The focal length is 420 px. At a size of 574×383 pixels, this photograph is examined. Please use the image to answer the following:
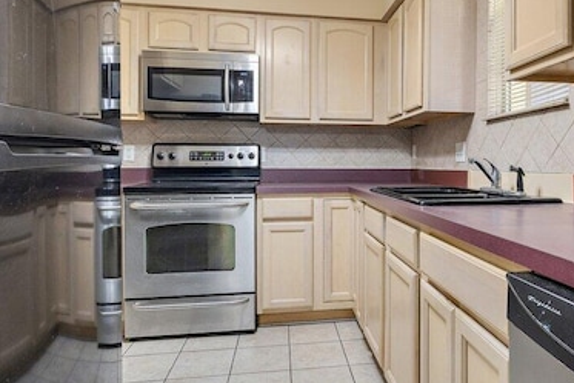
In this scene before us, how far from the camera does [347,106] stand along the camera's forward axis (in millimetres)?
2961

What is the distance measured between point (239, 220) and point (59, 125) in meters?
1.59

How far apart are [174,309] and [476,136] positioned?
1.98 metres

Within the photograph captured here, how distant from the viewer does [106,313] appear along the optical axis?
1.51 m

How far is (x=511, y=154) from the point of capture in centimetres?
176

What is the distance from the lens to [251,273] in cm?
265

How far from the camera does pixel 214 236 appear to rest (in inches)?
103

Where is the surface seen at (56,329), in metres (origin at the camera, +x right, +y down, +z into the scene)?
(-0.54, 0.33, 1.15)

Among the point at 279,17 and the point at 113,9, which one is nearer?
the point at 113,9

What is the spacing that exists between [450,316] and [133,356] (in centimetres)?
192

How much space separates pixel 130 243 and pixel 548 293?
7.72 feet

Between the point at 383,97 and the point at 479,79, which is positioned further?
the point at 383,97

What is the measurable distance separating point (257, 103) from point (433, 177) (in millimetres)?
1284

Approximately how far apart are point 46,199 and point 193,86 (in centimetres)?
191

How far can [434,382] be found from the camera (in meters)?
1.25

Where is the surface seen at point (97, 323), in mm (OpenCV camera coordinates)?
(-559, 399, 1432)

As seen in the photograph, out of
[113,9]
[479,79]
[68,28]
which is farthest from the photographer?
[479,79]

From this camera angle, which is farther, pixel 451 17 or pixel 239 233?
pixel 239 233

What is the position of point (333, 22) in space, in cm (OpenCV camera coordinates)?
(34, -121, 293)

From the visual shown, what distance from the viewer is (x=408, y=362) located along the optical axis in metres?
1.47

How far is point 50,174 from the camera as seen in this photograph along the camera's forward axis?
108cm

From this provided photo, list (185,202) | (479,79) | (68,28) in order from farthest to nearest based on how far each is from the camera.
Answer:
(185,202) → (479,79) → (68,28)

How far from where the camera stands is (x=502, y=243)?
792 millimetres
